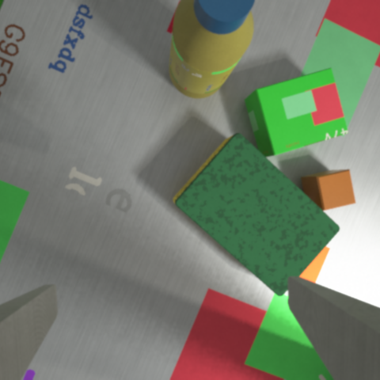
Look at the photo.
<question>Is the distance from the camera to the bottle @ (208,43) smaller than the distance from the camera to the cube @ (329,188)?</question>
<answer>Yes</answer>
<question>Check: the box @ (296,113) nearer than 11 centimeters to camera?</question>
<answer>No</answer>
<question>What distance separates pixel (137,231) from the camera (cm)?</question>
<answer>25.4 centimeters</answer>
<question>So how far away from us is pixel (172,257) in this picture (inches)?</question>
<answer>10.2 inches</answer>
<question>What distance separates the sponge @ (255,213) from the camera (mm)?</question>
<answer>228 millimeters</answer>
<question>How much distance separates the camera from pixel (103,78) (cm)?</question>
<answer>24.6 centimeters</answer>
